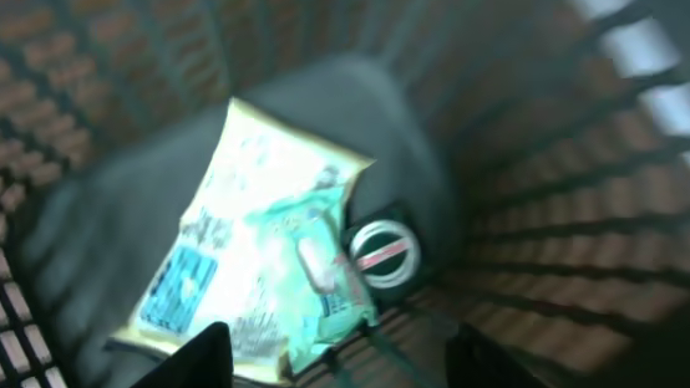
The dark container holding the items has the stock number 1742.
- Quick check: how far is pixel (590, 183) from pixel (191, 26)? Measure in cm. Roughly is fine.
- 26 cm
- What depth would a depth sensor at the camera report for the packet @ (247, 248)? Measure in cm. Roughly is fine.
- 31 cm
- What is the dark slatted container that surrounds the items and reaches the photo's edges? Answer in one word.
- Basket
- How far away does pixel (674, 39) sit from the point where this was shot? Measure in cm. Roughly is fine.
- 18 cm
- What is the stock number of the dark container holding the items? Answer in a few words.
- Stock number 1742
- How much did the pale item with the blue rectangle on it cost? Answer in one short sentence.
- I can't tell its price from the photo.
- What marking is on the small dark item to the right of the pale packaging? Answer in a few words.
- A white ring with a reddish bar
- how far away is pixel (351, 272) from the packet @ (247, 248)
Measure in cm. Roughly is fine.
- 8 cm
